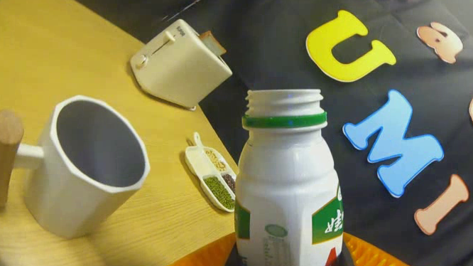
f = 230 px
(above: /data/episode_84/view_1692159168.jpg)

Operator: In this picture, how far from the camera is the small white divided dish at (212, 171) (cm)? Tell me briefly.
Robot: Close to 46.5 centimetres.
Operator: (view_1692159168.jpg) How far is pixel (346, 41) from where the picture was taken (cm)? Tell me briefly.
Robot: About 82.6 centimetres from the camera.
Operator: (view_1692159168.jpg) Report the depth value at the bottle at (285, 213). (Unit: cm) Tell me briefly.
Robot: Roughly 9.1 centimetres from the viewpoint.
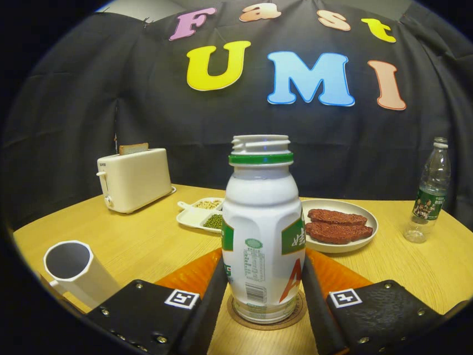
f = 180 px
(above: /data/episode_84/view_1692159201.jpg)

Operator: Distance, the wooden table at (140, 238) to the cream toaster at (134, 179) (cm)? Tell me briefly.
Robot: Roughly 21.6 centimetres.
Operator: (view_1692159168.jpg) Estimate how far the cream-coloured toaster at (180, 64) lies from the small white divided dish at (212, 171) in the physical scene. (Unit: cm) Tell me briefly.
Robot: Estimated: 28.3 centimetres.
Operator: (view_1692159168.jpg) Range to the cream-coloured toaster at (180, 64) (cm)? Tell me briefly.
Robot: That's 51.1 centimetres.
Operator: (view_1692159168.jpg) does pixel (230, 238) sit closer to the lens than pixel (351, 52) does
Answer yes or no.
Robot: yes
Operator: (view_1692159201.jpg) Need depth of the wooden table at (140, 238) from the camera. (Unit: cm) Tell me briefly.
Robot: The wooden table at (140, 238) sits about 34.1 centimetres away.
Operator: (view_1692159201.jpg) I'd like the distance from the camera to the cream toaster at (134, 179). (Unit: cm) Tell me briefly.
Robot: Estimated at 47.5 centimetres.
